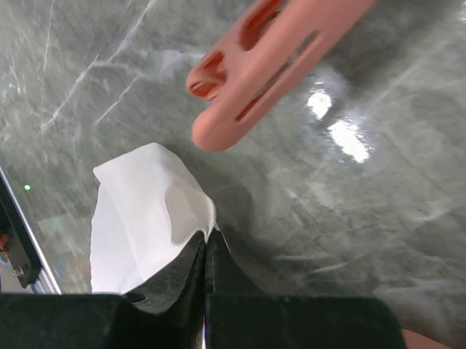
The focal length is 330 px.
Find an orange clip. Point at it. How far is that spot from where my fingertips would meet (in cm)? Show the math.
Where the fingertips would meet: pixel (208, 237), depth ~ 14.9 cm
Orange clip: pixel (273, 45), depth ~ 7.0 cm
Forward = object depth - fingertip depth = 7.0 - 14.9 = -7.9 cm
Right of the fingertips ~ 1.7 cm
Down from the fingertips ~ -5.1 cm
Distance = sqrt(forward**2 + right**2 + down**2) = sqrt((-7.9)**2 + 1.7**2 + (-5.1)**2) = 9.6 cm
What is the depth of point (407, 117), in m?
0.092
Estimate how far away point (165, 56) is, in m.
0.149
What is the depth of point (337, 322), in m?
0.032
